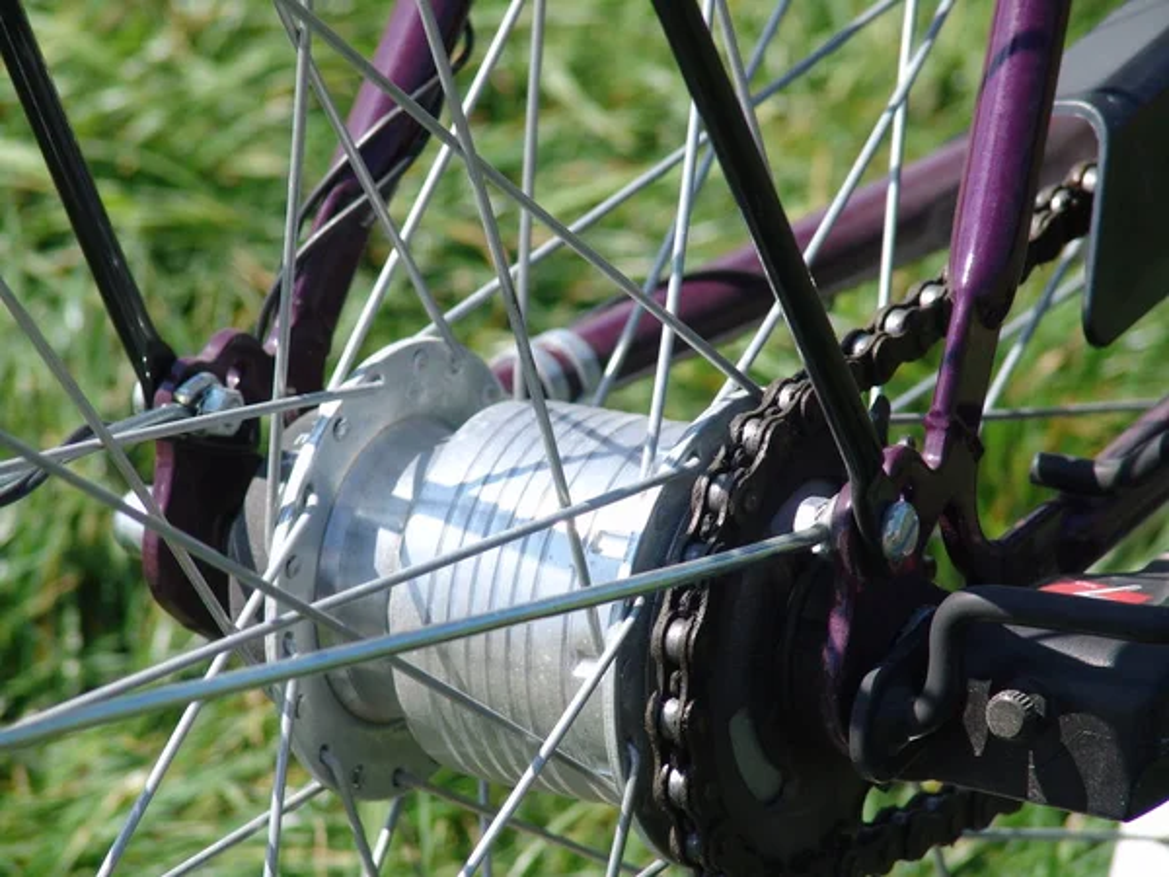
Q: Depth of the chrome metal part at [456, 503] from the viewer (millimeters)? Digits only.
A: 672
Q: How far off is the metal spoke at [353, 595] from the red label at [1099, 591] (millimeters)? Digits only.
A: 168
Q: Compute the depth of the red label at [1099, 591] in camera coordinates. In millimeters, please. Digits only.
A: 656
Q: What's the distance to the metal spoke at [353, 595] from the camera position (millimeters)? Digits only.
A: 628
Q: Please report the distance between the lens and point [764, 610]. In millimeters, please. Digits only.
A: 628
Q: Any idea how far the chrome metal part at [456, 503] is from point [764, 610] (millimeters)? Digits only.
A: 84
